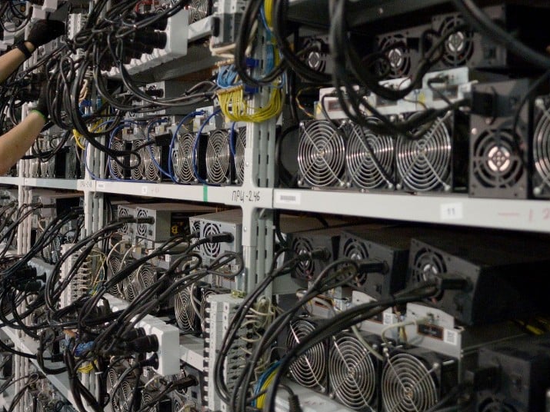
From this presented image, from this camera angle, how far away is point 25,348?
252 cm

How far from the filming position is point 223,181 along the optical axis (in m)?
1.32

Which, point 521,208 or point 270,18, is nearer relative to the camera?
point 521,208

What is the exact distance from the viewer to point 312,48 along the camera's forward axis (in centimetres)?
108

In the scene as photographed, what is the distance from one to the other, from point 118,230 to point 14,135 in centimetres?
44

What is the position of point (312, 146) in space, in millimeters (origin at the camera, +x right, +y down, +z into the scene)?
(69, -110, 1053)

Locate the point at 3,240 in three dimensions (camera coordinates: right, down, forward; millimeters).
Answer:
(-1232, 156, 2540)

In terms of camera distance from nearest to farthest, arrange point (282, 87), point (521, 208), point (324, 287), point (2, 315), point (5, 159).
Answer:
point (521, 208) → point (324, 287) → point (282, 87) → point (5, 159) → point (2, 315)

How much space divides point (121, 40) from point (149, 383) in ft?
2.92

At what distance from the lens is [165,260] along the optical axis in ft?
5.17

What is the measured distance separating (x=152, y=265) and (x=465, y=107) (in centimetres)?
108

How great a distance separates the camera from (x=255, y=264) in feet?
3.87

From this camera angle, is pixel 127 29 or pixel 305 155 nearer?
pixel 305 155

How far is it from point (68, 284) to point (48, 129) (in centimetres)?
79

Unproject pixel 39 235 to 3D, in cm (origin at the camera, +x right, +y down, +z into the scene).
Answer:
(-106, 13, 252)

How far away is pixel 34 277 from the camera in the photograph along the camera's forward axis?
2400 mm

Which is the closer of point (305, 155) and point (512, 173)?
point (512, 173)

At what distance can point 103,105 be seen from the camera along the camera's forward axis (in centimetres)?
170

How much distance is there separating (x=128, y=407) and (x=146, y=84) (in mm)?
1016

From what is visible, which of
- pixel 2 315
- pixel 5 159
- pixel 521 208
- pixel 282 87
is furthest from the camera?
pixel 2 315

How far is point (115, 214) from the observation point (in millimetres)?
1943

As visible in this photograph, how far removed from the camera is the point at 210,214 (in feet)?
4.93

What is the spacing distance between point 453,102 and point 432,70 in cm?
11
